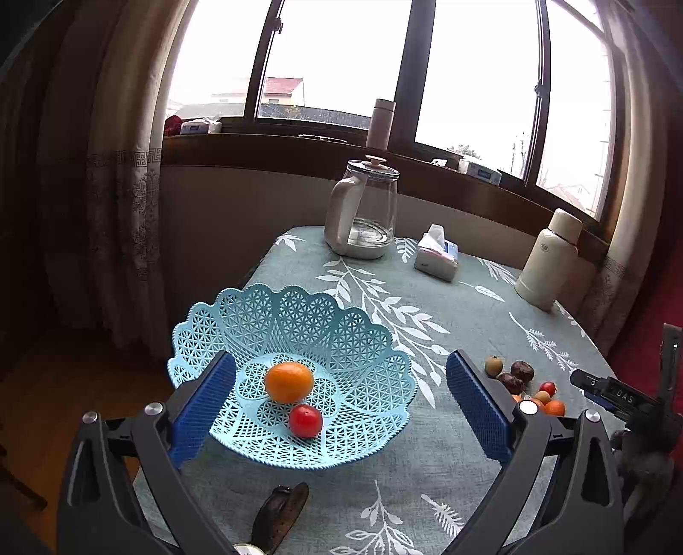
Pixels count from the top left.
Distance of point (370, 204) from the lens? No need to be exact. Roughly 53cm
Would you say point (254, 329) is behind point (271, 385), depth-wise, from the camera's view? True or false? True
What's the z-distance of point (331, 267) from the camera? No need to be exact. Roughly 48cm
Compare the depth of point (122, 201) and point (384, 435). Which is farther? Point (122, 201)
